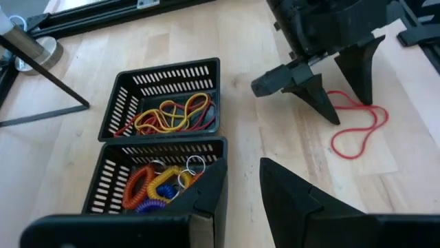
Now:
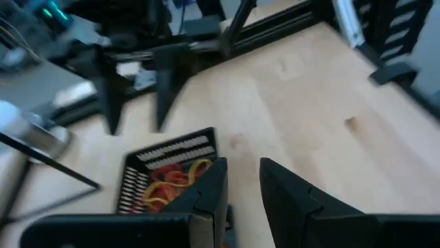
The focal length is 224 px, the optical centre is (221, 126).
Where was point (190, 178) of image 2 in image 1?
[185, 111]
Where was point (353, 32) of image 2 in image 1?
out of view
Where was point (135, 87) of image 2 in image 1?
[136, 6]
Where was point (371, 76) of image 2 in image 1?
[399, 35]
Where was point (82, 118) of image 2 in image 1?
[74, 31]
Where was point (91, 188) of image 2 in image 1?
[81, 106]
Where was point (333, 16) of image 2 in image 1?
out of view
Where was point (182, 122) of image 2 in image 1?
[184, 51]
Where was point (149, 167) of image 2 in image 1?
[144, 92]
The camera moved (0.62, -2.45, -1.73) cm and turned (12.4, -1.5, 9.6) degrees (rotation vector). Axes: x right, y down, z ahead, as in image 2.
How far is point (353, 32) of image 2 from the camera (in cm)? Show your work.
In image 1: out of view, so can't triangulate
Depth by eye ≈ 40.3 cm
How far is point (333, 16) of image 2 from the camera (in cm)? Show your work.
In image 1: out of view, so can't triangulate
Depth by eye ≈ 45.9 cm
